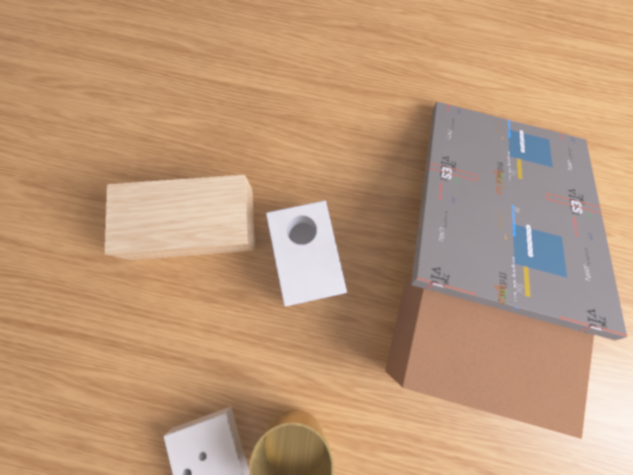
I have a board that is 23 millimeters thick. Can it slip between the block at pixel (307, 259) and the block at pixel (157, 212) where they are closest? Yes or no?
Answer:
no
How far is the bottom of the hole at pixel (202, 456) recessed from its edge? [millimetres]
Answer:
7
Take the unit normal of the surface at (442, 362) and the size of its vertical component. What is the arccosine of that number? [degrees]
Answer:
0
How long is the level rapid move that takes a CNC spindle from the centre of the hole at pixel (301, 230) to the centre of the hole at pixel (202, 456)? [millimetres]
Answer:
167
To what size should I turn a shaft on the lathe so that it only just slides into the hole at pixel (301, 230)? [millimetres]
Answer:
22
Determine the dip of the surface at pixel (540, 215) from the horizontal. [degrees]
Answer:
19
